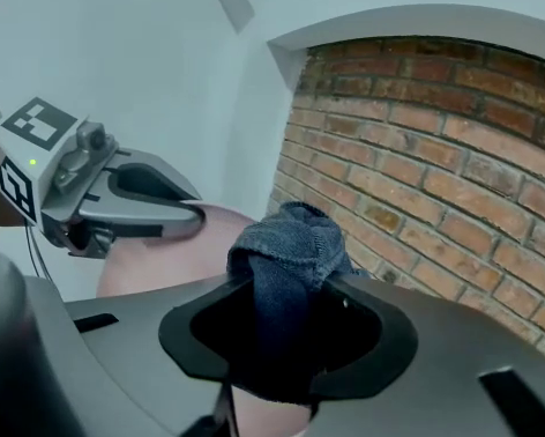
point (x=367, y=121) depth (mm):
346
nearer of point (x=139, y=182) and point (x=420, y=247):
point (x=139, y=182)
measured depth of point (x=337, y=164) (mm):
438
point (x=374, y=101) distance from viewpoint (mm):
316
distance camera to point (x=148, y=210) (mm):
130
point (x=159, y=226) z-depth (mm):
135
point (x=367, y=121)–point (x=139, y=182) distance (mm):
459
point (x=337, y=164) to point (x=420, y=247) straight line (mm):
289
